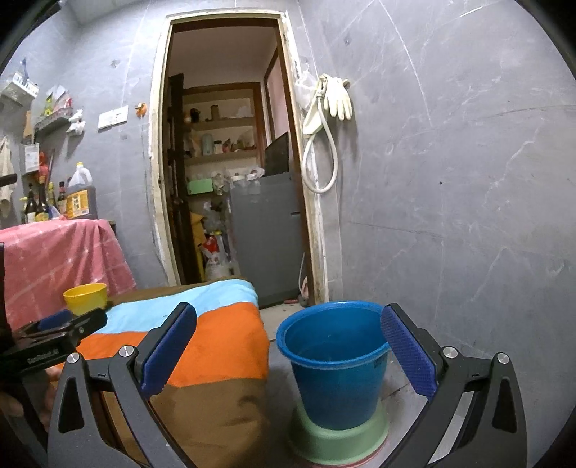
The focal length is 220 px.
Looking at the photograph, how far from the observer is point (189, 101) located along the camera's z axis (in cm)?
186.5

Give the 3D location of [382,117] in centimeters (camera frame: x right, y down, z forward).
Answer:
(33.1, -41.9, 62.3)

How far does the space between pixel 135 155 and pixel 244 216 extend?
72.6 centimetres

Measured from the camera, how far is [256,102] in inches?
79.31

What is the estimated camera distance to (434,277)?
54.1 centimetres

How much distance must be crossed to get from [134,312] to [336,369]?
441mm

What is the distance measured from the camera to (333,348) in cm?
56.7

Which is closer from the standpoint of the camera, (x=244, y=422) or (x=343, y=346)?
(x=244, y=422)

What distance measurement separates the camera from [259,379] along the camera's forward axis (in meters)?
0.252

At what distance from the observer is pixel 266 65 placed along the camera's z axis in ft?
5.714

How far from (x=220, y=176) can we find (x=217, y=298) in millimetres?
1893

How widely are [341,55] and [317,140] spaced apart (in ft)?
1.466

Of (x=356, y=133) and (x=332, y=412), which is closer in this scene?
(x=332, y=412)

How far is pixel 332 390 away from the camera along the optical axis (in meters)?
0.352

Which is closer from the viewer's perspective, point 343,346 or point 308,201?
point 343,346

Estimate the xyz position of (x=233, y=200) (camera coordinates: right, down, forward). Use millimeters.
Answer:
(-308, -234, 1273)

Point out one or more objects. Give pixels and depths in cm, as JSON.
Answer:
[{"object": "blue bucket", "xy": [333, 363], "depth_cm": 32.1}]

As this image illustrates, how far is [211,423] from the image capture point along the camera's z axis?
18.0 centimetres
